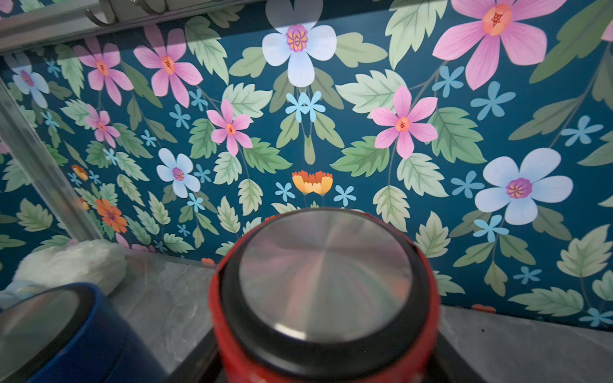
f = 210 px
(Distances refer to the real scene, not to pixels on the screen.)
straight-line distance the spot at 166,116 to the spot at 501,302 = 56.5 cm
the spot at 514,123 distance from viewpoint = 21.9 cm
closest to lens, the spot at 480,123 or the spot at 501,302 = the spot at 480,123
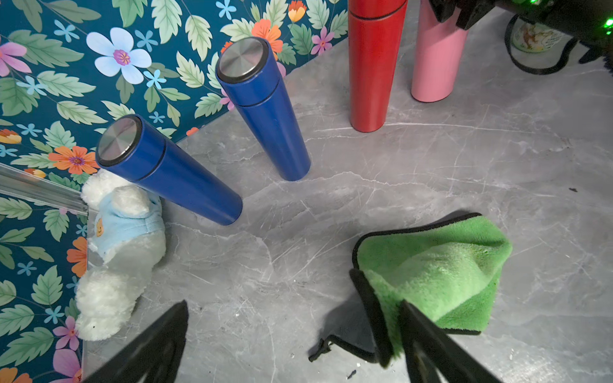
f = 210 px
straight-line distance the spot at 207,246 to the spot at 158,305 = 12.8 cm
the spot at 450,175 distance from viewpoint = 34.1 cm
